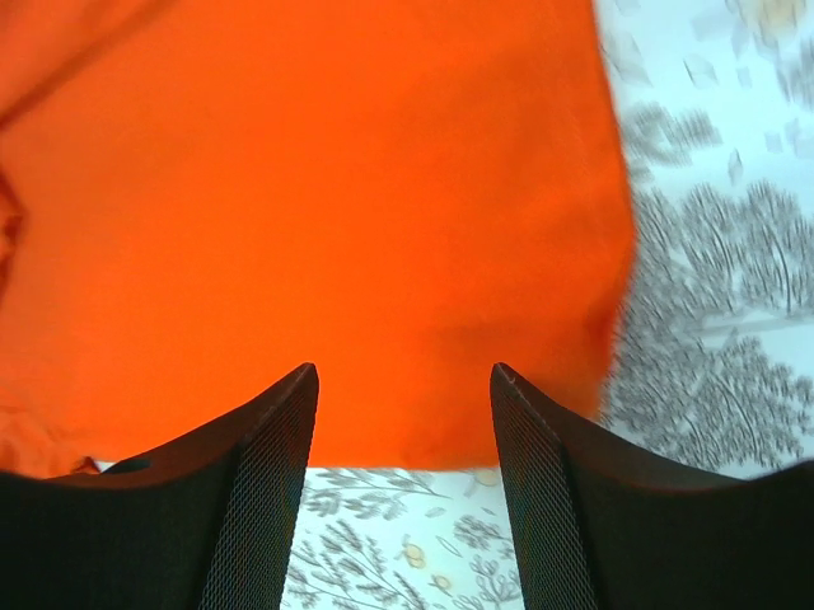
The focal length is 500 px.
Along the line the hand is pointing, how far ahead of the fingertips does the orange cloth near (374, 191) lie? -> 96 mm along the approach axis.
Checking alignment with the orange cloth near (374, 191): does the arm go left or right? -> Left, that's it.
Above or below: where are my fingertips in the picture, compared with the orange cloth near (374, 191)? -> The fingertips appear below the orange cloth near (374, 191) in the picture.
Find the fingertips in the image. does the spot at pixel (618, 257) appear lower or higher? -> In the image, the spot at pixel (618, 257) appears higher than the fingertips.
